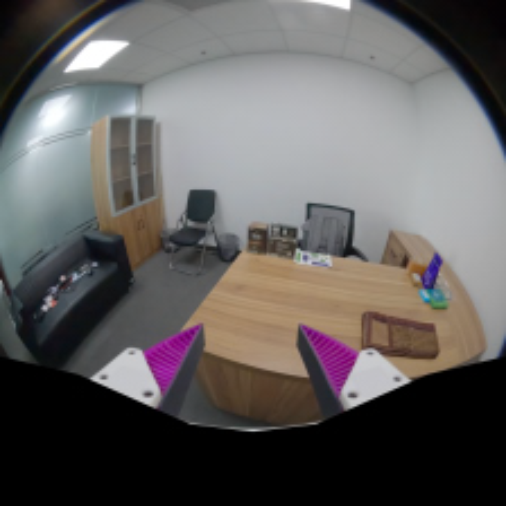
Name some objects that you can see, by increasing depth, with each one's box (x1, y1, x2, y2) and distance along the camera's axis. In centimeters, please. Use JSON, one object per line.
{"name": "brown cardboard box", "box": [248, 221, 269, 246], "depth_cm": 98.0}
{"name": "brown cardboard box", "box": [267, 237, 298, 260], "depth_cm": 99.1}
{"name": "brown cardboard box", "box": [246, 239, 267, 255], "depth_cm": 102.5}
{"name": "wooden cabinet", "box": [382, 233, 411, 269], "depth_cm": 133.8}
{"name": "gray backpack", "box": [303, 215, 346, 258], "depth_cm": 138.8}
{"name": "black mesh office chair", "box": [300, 203, 368, 262], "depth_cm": 149.8}
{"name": "wooden cabinet", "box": [90, 117, 163, 269], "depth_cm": 170.3}
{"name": "black mesh office chair", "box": [169, 190, 217, 276], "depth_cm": 221.5}
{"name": "black trash can", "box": [217, 235, 239, 262], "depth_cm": 228.8}

